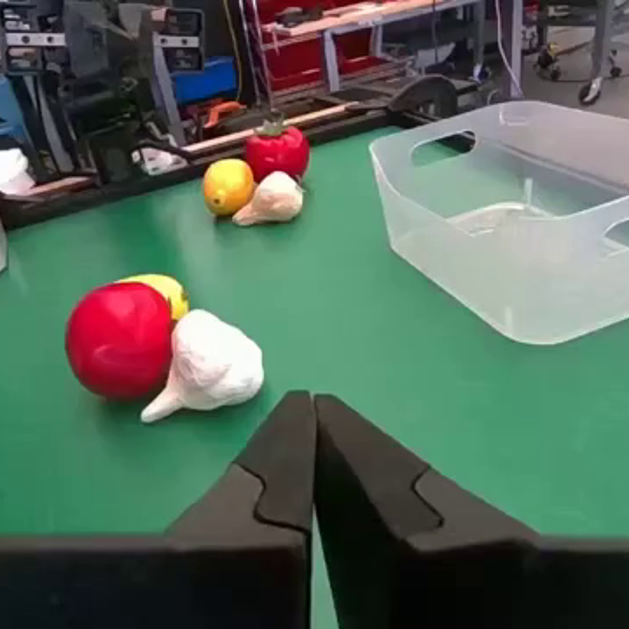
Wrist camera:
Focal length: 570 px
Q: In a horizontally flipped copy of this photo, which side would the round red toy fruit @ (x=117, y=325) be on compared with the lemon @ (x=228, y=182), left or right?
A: right
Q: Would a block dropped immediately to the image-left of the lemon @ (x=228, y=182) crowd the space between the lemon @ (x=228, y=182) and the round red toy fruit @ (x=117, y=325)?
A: yes
